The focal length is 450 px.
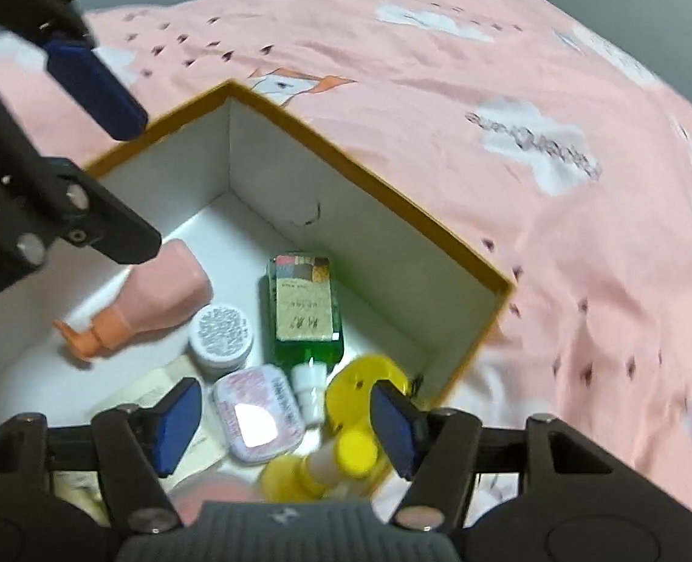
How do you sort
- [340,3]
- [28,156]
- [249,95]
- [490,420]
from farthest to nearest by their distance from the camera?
[340,3] > [490,420] > [249,95] > [28,156]

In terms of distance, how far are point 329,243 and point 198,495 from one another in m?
0.184

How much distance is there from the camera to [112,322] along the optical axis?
26.1 centimetres

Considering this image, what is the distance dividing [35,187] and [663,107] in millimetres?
1038

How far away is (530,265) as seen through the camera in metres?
0.385

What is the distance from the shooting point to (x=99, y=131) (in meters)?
0.333

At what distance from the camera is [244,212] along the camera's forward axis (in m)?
0.347

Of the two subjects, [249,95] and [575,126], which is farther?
[575,126]

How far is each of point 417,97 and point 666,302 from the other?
0.365 meters

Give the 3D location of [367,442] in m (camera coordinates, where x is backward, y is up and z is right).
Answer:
(-0.214, -0.078, 0.012)

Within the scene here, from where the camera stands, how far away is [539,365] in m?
0.308

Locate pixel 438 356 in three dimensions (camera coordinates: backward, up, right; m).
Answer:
(-0.302, -0.051, 0.063)

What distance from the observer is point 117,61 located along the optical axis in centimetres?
37.9

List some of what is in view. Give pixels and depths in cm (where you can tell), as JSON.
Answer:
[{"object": "pink tin", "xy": [254, 413], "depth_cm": 26.9}, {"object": "printed leaflet", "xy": [149, 394]}, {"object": "pink pump bottle", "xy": [168, 291], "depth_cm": 26.6}, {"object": "yellow round case", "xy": [364, 376]}, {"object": "white jar", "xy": [222, 336], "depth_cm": 27.0}, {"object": "yellow bottle", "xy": [324, 466], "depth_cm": 21.3}]

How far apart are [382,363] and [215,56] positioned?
402 millimetres

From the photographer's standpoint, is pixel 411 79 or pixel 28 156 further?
pixel 411 79

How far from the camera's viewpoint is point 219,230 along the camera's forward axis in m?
0.335

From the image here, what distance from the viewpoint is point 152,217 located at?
296 mm
